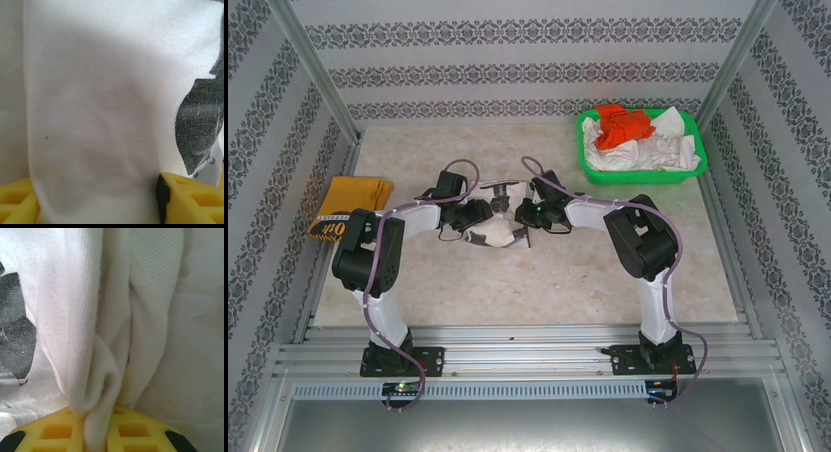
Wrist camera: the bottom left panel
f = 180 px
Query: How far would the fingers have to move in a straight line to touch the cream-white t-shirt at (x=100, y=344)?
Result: The gap between the jaw tips and the cream-white t-shirt at (x=100, y=344) is about 43 mm.
